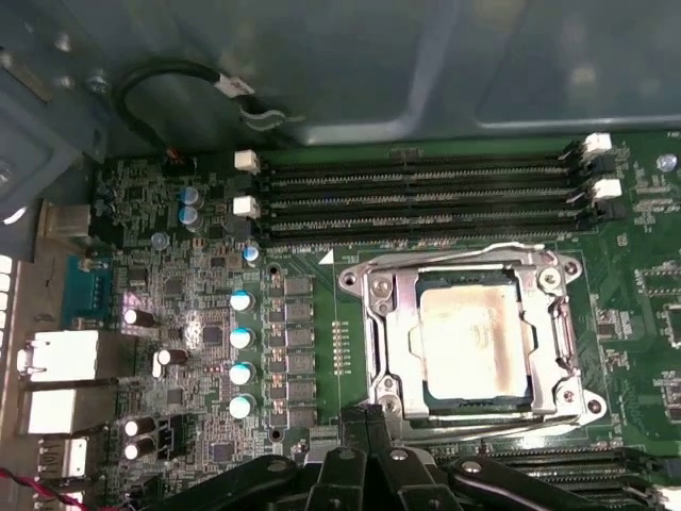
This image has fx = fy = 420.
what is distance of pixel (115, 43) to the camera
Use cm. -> 12.9cm
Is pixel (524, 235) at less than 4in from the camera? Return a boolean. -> false
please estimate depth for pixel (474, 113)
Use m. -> 0.176m
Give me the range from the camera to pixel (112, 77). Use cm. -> 14.1cm
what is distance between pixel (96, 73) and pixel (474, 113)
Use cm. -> 14.2cm
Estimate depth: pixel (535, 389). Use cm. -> 16.1cm
